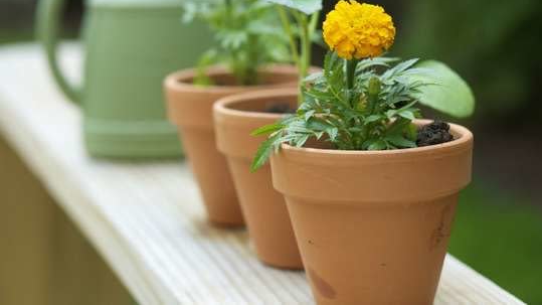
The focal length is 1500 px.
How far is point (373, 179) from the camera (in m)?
0.802
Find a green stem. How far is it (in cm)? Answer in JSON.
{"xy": [230, 25], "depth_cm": 104.8}
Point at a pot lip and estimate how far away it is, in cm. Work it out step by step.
Pixel: (383, 155)
Edge pixels: (281, 157), (472, 141)
Size in pixels = √((472 − 281)² + (157 − 141)²) = 192 px
Physical size ≈ 10.3 cm
Distance = focal length × physical size ÷ size in pixels = 1500 × 10.3 ÷ 192 = 80.5 cm
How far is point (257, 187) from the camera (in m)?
0.928
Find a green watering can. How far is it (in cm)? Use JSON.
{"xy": [129, 40], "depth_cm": 121.1}
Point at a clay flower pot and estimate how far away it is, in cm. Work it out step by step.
Pixel: (258, 181)
Edge pixels: (240, 95), (277, 266)
Size in pixels = √((277 − 240)² + (266 − 95)²) = 175 px
Physical size ≈ 10.8 cm
Distance = focal length × physical size ÷ size in pixels = 1500 × 10.8 ÷ 175 = 92.6 cm
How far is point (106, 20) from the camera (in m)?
1.220
